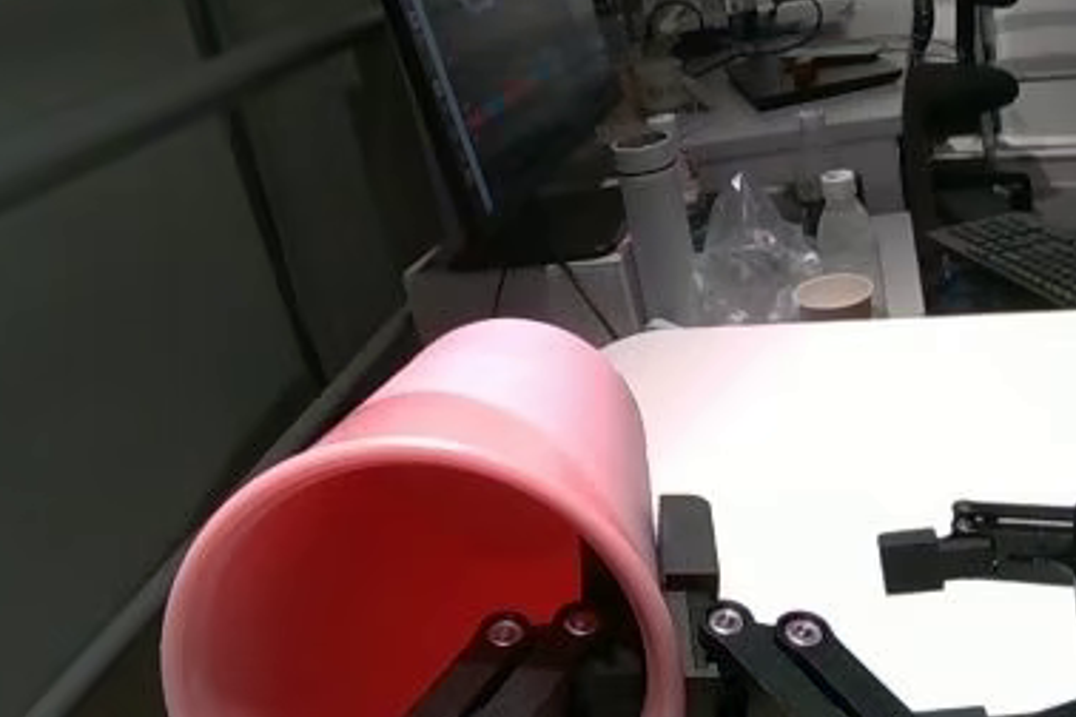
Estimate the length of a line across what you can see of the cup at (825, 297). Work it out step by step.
True span: about 7.0 cm
Endpoints: (795, 297), (872, 297)
Apparent span = 872 - 795 = 77 px
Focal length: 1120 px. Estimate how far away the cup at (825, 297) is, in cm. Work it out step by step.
Distance from the camera = focal length * true span / apparent span = 1120 * 7.0 / 77 = 101.8 cm
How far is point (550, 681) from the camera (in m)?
0.137
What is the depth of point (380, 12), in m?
1.275
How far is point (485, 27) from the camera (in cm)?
112.4
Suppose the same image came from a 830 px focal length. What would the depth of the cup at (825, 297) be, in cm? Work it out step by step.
Distance from the camera = focal length * true span / apparent span = 830 * 7.0 / 77 = 75.5 cm
